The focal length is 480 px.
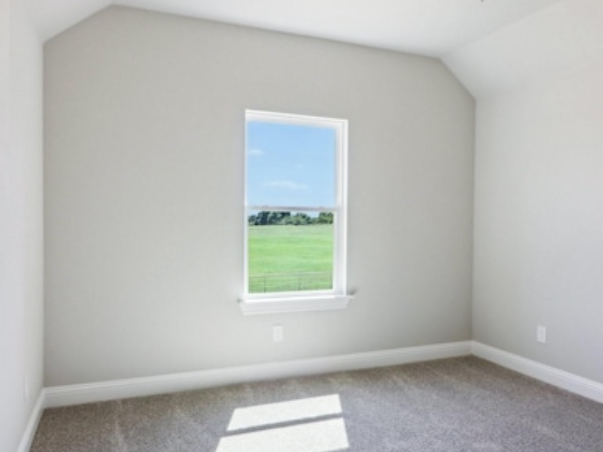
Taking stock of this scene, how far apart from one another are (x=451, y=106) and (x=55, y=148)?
127 inches

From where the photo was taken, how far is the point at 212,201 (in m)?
3.51

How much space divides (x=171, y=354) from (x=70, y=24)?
7.52ft

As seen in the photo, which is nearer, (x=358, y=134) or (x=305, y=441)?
(x=305, y=441)

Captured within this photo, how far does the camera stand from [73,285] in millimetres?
3172

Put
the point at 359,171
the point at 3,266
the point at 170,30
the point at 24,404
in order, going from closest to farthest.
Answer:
the point at 3,266 → the point at 24,404 → the point at 170,30 → the point at 359,171

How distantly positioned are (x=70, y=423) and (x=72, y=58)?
2.30 metres

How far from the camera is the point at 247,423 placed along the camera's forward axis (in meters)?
2.92

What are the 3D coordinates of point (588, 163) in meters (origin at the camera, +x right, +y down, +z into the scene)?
(2.03, -0.44, 3.42)

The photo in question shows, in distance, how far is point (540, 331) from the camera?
376cm

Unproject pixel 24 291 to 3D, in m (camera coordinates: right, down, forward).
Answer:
(-1.42, 0.34, 2.45)

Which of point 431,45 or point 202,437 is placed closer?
point 202,437

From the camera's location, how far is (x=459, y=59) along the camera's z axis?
13.5ft

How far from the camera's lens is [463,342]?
441cm

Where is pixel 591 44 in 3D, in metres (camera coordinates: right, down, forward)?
(1.94, -1.22, 3.26)

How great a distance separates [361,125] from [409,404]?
2196 millimetres

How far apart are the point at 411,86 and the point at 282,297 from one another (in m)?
2.12

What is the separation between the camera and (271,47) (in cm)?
367

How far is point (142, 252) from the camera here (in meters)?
3.33

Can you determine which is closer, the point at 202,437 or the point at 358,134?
the point at 202,437

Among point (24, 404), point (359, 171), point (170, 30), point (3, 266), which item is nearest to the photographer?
point (3, 266)

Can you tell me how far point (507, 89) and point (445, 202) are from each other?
107cm

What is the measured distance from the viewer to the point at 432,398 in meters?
3.35
